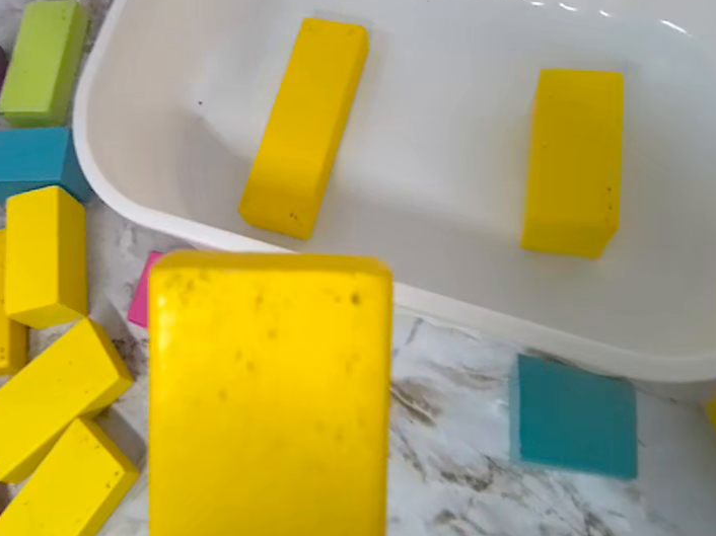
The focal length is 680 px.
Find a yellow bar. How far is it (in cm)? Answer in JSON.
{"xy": [581, 96], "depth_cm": 24.4}
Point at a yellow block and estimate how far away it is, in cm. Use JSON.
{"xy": [271, 328], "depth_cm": 8.1}
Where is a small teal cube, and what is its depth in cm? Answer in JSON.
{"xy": [575, 413], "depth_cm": 21.4}
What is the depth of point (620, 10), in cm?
27.1
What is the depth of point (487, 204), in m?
0.267
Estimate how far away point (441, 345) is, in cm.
25.6
